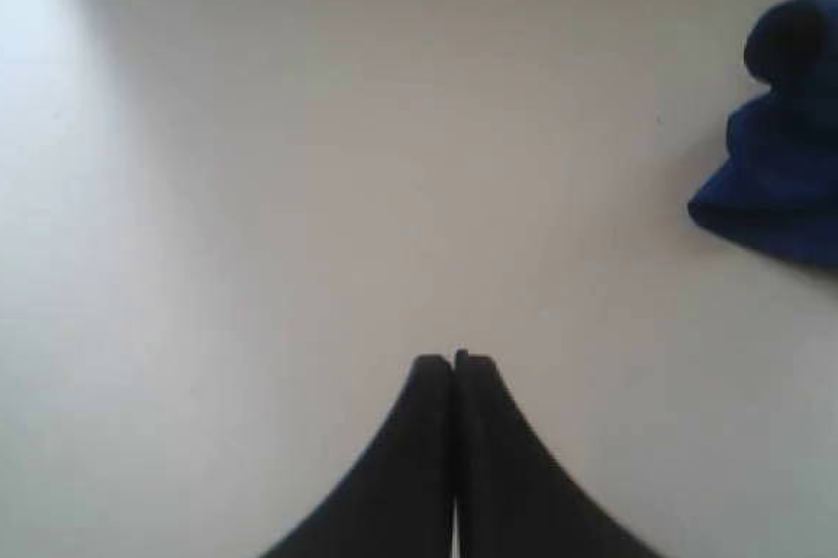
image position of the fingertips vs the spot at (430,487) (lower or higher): higher
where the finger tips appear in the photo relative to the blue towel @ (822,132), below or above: below
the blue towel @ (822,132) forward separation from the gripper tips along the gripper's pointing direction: 21.8 centimetres
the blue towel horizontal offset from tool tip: right: 17.1 centimetres
